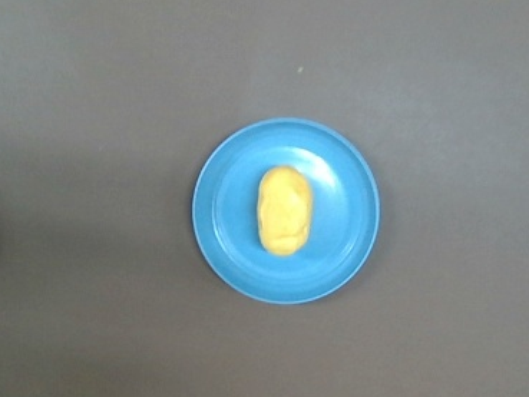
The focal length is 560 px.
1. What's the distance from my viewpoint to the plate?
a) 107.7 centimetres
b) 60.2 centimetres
b
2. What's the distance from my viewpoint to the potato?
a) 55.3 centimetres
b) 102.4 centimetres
a
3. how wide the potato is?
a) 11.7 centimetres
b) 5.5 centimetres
b
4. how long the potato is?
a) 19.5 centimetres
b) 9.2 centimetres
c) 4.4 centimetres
b
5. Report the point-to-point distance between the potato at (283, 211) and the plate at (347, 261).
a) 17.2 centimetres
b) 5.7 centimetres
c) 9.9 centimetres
c
